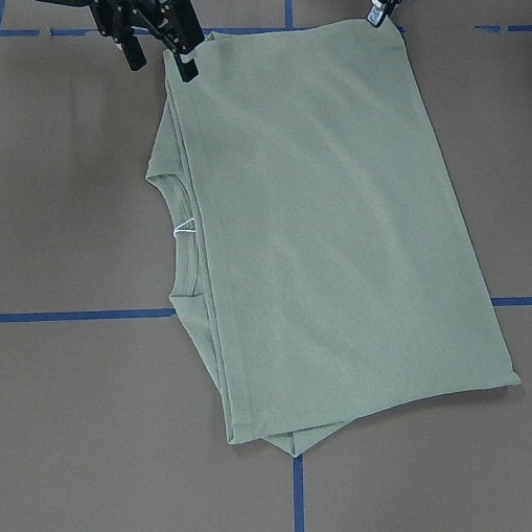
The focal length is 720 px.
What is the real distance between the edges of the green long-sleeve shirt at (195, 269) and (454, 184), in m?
0.33
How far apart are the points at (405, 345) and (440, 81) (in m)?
0.37
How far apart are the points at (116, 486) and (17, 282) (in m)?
0.26
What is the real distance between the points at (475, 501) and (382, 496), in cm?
9.8
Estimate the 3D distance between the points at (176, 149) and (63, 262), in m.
0.19
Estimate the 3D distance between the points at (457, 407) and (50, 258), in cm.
49.7
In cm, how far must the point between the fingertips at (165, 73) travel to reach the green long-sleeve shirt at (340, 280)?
32.4
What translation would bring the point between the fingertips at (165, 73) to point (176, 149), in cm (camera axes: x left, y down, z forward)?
-0.4, 8.8, 3.8
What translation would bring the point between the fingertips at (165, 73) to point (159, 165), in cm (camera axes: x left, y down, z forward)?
1.5, 10.8, 2.9
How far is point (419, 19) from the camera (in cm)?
101.9
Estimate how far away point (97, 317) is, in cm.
81.7
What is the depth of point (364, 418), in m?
0.78
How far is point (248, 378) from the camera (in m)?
0.79
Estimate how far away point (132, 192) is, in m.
0.89
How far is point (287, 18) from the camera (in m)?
1.01
